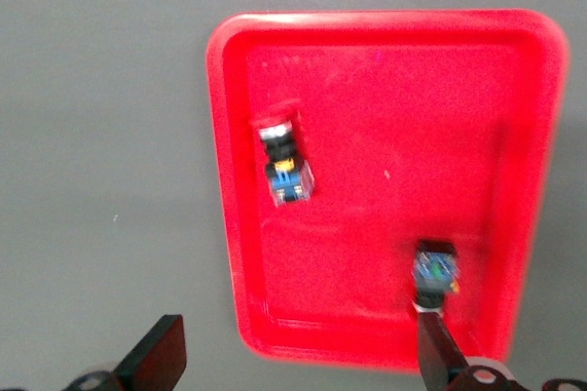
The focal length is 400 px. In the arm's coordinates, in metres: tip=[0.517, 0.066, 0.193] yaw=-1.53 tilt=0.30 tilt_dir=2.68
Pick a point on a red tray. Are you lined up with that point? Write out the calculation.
Red tray: at (426, 110)
Going straight down, the gripper lands at: (350, 179)
Error right in the image ≈ 0.062 m
Error up in the image ≈ 0.063 m
Image right, in the arm's axes = (cos(yaw), sin(yaw)) = (cos(-1.53), sin(-1.53)) = (0.041, -0.999)
Image up, in the arm's axes = (-sin(yaw), cos(yaw)) = (0.999, 0.041)
Move = error right × image right + error up × image up = 0.062 × (0.041, -0.999) + 0.063 × (0.999, 0.041) = (0.065, -0.059) m
Goal = tip + move = (0.517, 0.066) + (0.065, -0.059) = (0.582, 0.007) m
Length of the move = √(0.065² + (-0.059)²) = 0.088 m
Lined up (within 0.02 m)? 0.088 ≥ 0.02, so no
